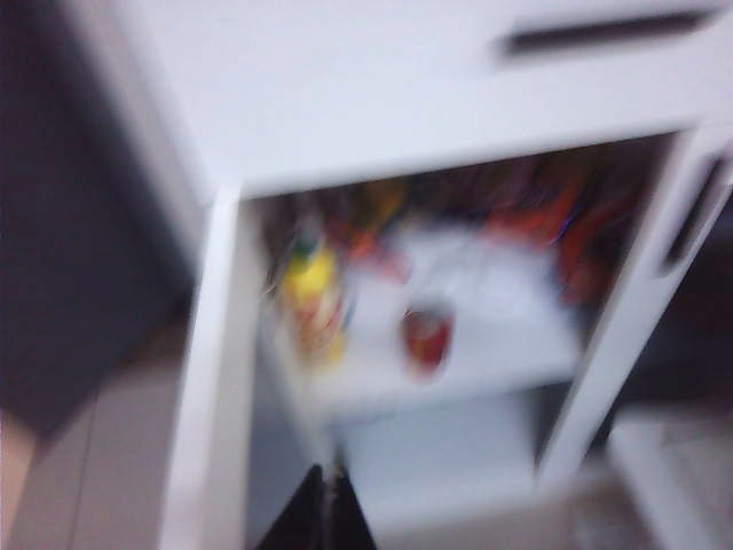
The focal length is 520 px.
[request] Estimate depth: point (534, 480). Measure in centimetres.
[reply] Approximately 103.3 centimetres.
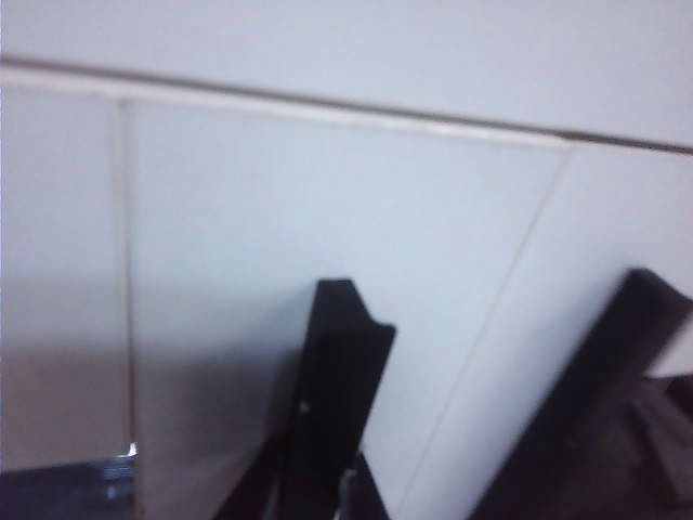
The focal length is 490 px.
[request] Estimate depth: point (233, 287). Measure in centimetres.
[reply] Approximately 8.8 centimetres.
